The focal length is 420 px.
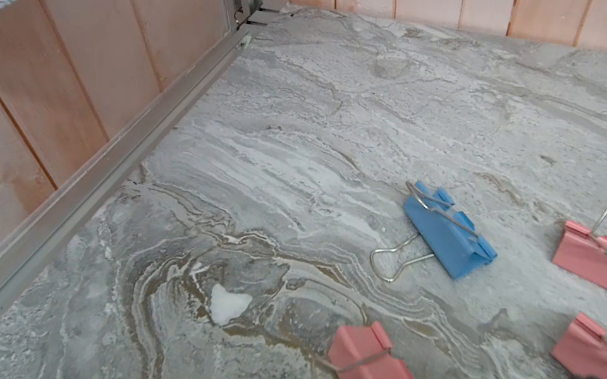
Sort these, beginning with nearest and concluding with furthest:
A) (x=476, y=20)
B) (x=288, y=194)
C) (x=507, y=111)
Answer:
(x=288, y=194) < (x=507, y=111) < (x=476, y=20)

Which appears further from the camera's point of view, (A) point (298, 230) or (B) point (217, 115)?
(B) point (217, 115)

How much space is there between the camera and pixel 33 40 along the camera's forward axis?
0.292m

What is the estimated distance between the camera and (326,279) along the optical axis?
0.729ft

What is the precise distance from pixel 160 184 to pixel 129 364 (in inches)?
4.10

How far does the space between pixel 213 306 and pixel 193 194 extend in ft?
0.240

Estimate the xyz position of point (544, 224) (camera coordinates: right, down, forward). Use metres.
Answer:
(0.138, 0.019, 0.228)

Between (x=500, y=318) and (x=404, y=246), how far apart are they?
58 millimetres

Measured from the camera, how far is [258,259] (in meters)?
0.234

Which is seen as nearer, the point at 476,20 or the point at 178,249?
the point at 178,249

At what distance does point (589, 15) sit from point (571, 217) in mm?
239

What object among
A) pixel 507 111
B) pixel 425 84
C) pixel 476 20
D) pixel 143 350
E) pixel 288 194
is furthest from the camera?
pixel 476 20

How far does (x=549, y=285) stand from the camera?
20.4 centimetres

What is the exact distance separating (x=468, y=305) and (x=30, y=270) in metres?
0.225

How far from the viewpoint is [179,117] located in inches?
12.72

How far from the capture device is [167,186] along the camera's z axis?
276mm

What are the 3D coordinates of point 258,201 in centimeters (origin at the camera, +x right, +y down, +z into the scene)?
(-2.4, 0.6, 26.0)

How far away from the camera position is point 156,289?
23.0 cm

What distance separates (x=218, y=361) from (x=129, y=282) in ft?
0.213

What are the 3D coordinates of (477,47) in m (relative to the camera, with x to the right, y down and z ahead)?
(0.155, -0.118, 0.352)

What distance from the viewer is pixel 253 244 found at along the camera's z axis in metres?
0.241

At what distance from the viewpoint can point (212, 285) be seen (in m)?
0.227

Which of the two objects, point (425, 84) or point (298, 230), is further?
point (425, 84)
